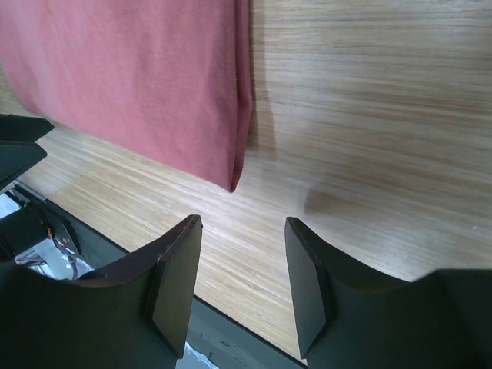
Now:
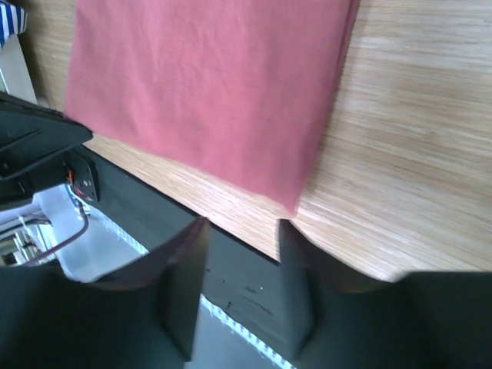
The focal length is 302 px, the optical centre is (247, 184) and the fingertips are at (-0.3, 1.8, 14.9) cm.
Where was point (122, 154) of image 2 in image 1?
[91, 218]
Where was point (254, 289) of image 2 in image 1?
[228, 343]
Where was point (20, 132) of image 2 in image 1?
out of view
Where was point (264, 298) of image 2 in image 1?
[238, 353]
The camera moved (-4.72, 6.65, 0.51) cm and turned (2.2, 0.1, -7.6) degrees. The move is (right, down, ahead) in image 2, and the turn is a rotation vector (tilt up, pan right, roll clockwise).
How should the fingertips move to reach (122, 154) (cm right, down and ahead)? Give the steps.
Match in image 1: (91, 218)
Lens distortion: small
Without the rotation = (91, 218) rotated by (-2.2, -0.1, 7.6) degrees = (86, 209)
Disparity in y = 209 − 154 = 55 px
Pixels from centre = 209 − 184 = 25 px
Depth = (focal length × move down − pixels from centre × move ahead) / disparity = (302 × 6.65 − 25 × 0.51) / 55 = (2008.3 − 12.75) / 55 = 1995.55 / 55 = 36.3 cm
Right of the camera = (x − centre x) × depth / focal length = (122 − 247) × 36.3 / 302 = -15.0 cm
Down from the camera = (y − centre y) × depth / focal length = (154 − 184) × 36.3 / 302 = -3.6 cm
From the fingertips = (right, down, depth) − fingertips = (-15.0, -3.6, 36.3) − (-0.3, 1.8, 14.9) = (-14.7, -5.4, 21.4) cm
Would the fingertips close on that exact spot? no
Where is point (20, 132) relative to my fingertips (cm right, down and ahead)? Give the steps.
Match in image 1: out of view, so can't triangulate
Estimated depth ≈ 24.6 cm
Right of the camera ≈ -18.7 cm
Down from the camera ≈ -4.3 cm
From the fingertips = (right, down, depth) − fingertips = (-18.7, -4.3, 24.6) − (-0.3, 1.8, 14.9) = (-18.4, -6.1, 9.7) cm
Would the fingertips close on that exact spot? no
